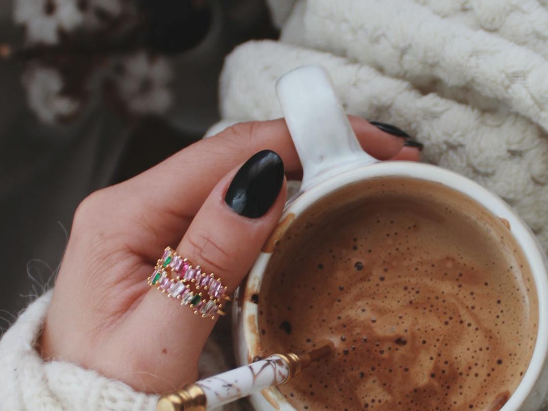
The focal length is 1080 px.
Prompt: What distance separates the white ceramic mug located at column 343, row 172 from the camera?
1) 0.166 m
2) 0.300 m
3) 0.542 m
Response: 2

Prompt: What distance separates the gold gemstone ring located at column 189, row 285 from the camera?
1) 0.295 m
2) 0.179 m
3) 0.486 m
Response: 1

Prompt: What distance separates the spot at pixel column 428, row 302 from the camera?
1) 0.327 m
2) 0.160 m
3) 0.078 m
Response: 1

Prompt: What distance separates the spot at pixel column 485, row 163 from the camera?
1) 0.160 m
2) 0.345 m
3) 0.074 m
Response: 2

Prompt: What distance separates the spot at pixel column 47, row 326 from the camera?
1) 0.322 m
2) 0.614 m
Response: 1

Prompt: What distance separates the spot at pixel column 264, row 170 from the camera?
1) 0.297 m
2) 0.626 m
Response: 1

